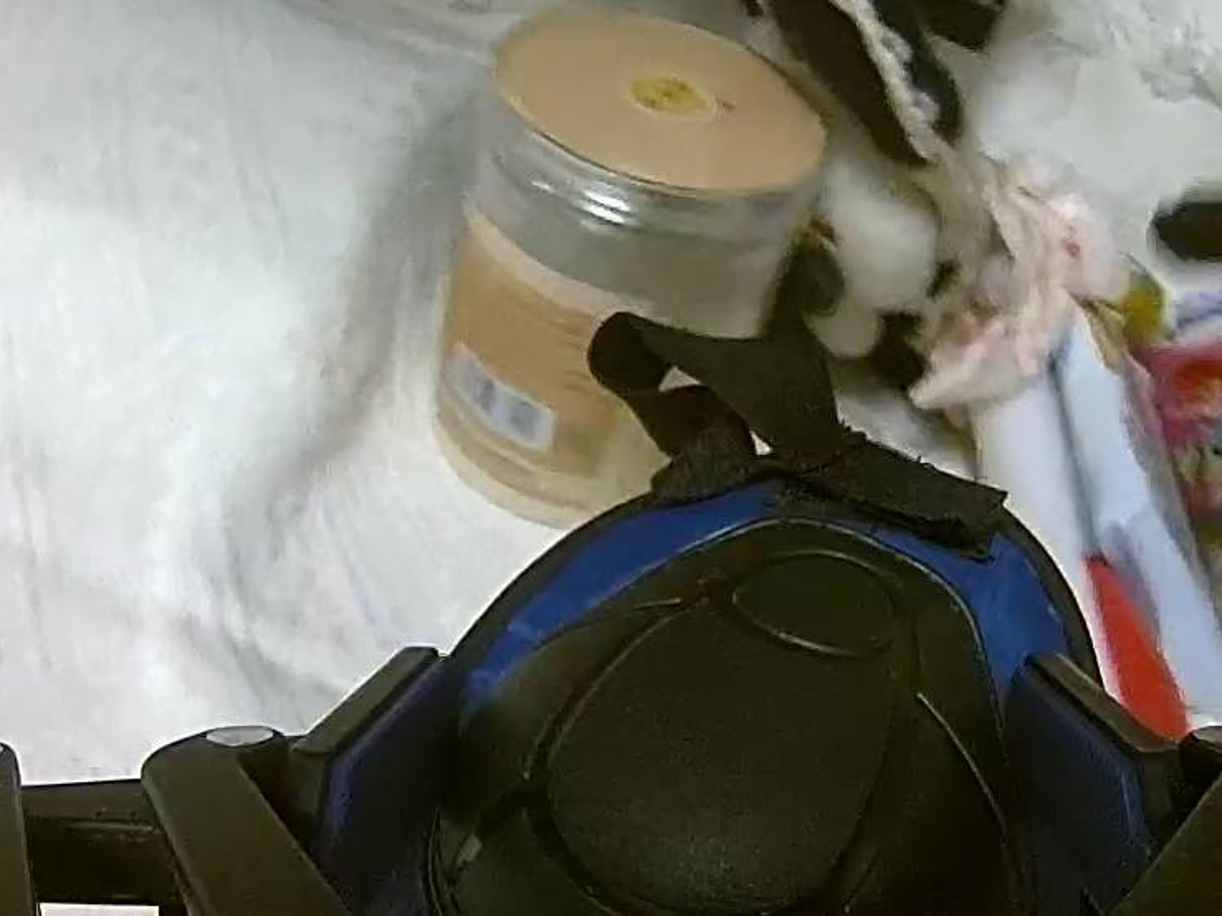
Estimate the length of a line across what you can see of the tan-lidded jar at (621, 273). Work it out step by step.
Actual size ≈ 6.9 cm
Edges: (454, 242), (769, 302)
Size in pixels = √((769 - 454)² + (302 - 242)²) = 321 px
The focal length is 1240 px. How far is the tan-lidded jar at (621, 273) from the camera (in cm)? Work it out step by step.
Depth = focal length · actual size / size in pixels = 1240 · 6.9 / 321 = 26.7 cm
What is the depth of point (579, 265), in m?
0.244
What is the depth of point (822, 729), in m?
0.122
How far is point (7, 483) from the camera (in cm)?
23.9
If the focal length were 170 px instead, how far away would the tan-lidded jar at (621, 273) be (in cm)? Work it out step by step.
Depth = focal length · actual size / size in pixels = 170 · 6.9 / 321 = 3.7 cm
